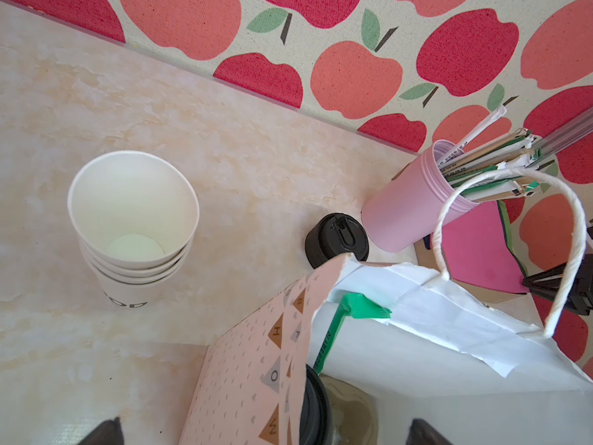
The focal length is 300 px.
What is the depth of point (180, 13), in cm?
47.8
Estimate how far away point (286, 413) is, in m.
0.118
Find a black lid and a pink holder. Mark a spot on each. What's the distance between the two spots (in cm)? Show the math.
Black lid: pixel (317, 427), depth ≈ 20.2 cm
Pink holder: pixel (398, 215), depth ≈ 47.2 cm
Gap in the image plane ≈ 24.2 cm
Depth gap = 47.2 - 20.2 = 27.0 cm
Total distance = √(gap in the image plane² + depth gap²) = √(24.2² + 27.0²) = 36.3 cm
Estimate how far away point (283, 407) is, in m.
0.127
